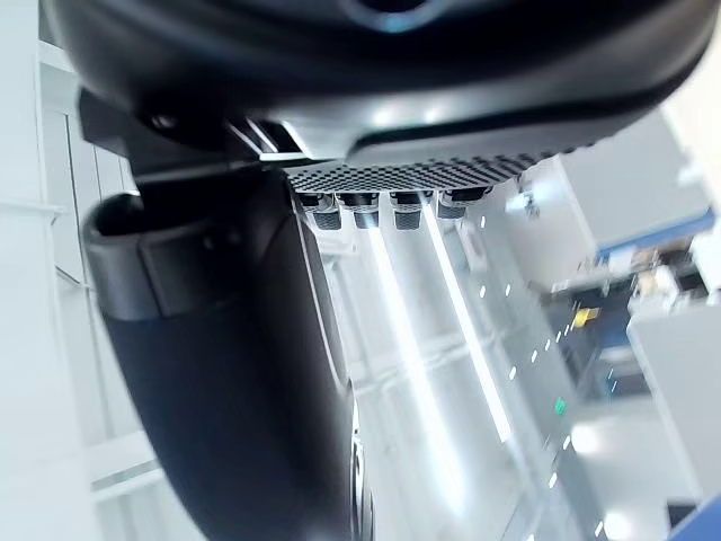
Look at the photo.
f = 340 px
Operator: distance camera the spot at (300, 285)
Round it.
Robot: 0.06 m
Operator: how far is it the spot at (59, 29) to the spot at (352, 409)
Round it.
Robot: 0.09 m
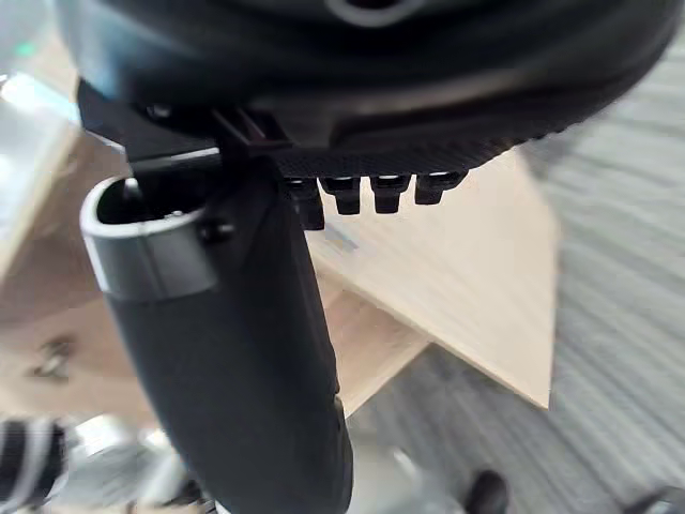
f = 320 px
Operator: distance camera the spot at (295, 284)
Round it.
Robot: 0.07 m
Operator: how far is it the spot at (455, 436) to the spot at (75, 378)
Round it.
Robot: 0.76 m
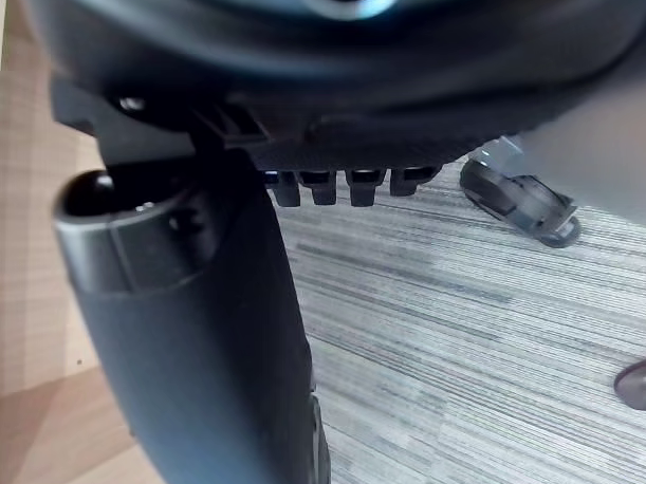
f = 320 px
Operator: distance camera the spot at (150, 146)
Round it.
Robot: 0.05 m
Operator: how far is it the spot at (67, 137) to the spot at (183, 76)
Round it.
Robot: 0.96 m
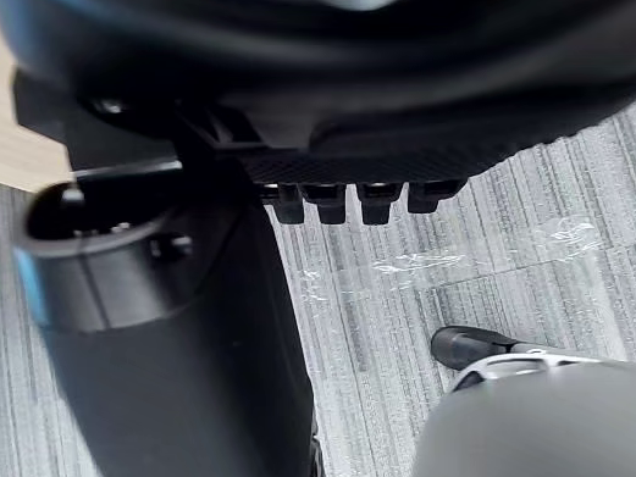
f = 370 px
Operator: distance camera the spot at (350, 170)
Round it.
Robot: 0.07 m
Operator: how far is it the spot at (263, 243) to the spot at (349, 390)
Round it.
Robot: 0.61 m
